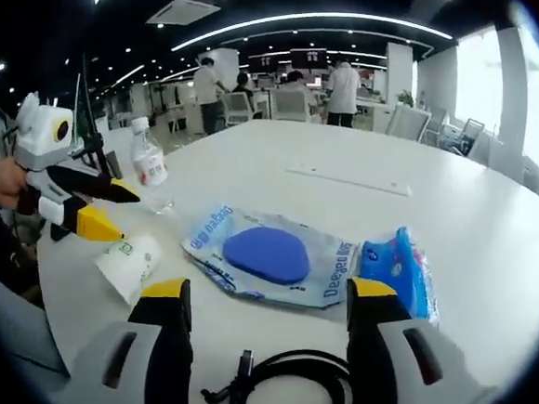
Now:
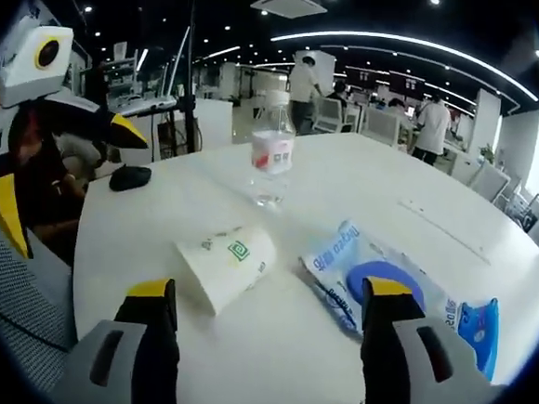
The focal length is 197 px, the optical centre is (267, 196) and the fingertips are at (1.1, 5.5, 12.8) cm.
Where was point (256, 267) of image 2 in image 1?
[142, 258]
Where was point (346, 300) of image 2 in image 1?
[221, 267]
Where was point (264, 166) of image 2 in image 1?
[145, 182]
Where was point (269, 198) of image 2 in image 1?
[164, 204]
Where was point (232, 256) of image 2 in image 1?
[123, 254]
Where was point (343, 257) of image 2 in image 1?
[218, 234]
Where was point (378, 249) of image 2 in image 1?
[253, 218]
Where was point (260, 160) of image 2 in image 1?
[142, 178]
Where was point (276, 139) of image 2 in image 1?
[147, 157]
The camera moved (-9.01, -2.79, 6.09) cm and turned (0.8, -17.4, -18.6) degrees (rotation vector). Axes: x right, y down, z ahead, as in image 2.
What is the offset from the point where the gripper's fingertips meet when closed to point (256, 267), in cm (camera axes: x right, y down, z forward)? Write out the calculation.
Match in image 1: (142, 258)
Lens distortion: too large to triangulate
Depth by eye ~ 16.3 cm
Right of the camera ~ -1.0 cm
Down from the camera ~ 6.1 cm
From the fingertips = (right, down, depth) - fingertips = (-1.0, 6.1, 16.3) - (1.1, 5.5, 12.8) = (-2.1, 0.6, 3.5) cm
Between the fingers? no
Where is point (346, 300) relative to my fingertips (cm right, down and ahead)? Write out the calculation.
Match in image 1: (221, 267)
Lens distortion: too large to triangulate
Depth by eye ~ 16.4 cm
Right of the camera ~ 7.7 cm
Down from the camera ~ 10.2 cm
From the fingertips = (right, down, depth) - fingertips = (7.7, 10.2, 16.4) - (1.1, 5.5, 12.8) = (6.6, 4.7, 3.6) cm
Between the fingers? no
